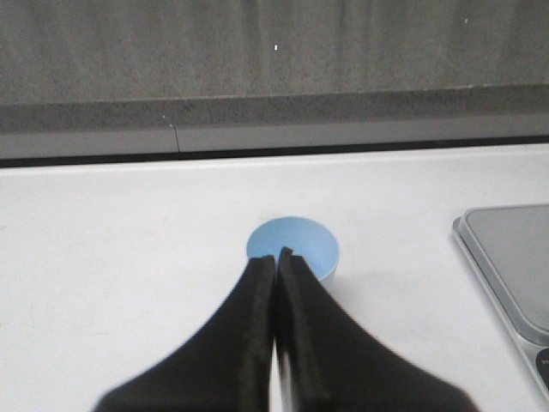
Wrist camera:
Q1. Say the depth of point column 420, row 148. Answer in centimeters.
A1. Around 59.3cm.

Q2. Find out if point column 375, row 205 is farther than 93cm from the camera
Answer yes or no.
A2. No.

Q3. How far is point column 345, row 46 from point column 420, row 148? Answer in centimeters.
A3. Around 18.8cm.

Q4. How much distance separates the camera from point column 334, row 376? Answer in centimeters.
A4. Around 6.3cm.

